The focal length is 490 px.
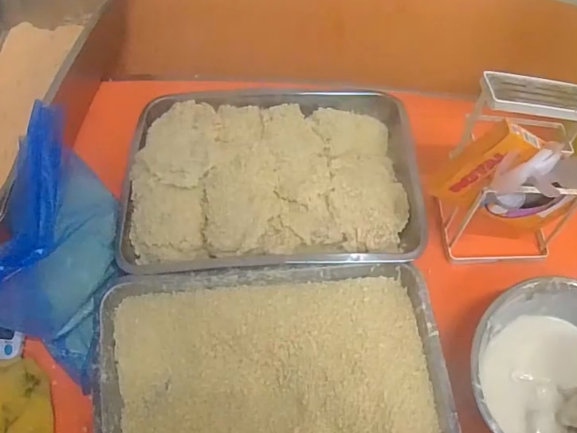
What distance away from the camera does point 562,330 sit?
1.698 feet

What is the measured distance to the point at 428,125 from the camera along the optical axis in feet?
2.68

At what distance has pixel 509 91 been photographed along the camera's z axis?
48.8cm

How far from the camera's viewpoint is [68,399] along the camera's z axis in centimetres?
51.1

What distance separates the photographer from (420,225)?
1.923 ft

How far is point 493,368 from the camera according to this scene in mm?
514

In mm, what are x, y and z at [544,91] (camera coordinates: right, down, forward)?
(282, -151, 493)

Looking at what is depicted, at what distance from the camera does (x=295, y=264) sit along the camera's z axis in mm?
554

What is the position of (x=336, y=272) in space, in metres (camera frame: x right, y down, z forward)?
(0.054, 0.064, 0.555)

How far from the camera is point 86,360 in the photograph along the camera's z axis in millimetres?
528

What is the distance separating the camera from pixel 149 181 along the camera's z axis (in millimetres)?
599
